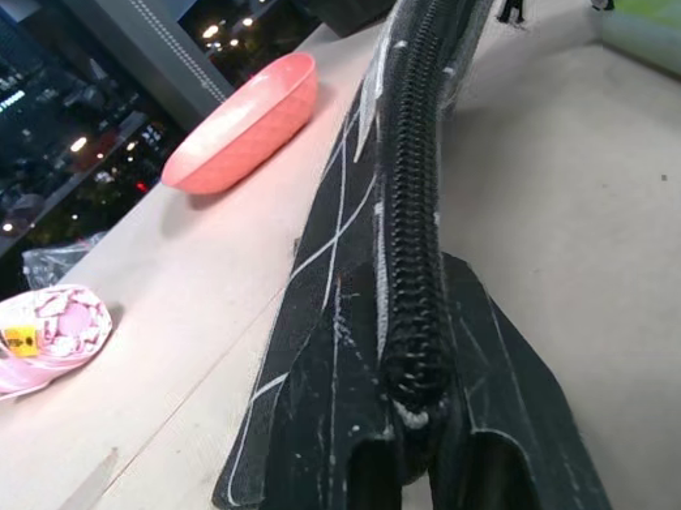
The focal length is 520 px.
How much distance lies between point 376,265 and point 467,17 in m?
0.062

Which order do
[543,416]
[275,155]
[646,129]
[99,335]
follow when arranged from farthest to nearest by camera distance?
[275,155], [99,335], [646,129], [543,416]

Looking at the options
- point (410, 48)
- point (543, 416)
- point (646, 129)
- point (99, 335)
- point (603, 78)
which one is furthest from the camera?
point (99, 335)

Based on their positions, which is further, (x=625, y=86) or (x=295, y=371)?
(x=625, y=86)

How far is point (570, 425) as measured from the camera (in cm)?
6.0

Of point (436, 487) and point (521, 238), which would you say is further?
point (521, 238)

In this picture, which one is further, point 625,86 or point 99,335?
point 99,335

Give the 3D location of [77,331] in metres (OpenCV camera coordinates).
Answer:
(-0.151, 0.044, 0.298)

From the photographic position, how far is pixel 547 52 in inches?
8.32

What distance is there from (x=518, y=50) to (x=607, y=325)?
16.6cm

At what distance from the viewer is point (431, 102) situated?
86 millimetres

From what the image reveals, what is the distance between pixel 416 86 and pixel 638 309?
0.065m

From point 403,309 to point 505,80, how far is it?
182mm

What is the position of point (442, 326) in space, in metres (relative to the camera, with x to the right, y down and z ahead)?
(0.013, 0.009, 0.066)

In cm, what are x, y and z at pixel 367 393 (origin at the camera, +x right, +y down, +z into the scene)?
(0.3, 1.7, 6.2)

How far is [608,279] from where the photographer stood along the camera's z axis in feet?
0.379

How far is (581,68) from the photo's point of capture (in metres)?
0.187

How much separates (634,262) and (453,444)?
7.8 centimetres

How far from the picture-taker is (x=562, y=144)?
6.36 inches

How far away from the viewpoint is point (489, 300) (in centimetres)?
7.4

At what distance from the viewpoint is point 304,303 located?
128 mm

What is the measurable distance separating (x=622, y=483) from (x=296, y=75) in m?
0.406

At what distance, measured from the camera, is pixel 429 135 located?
0.267 ft
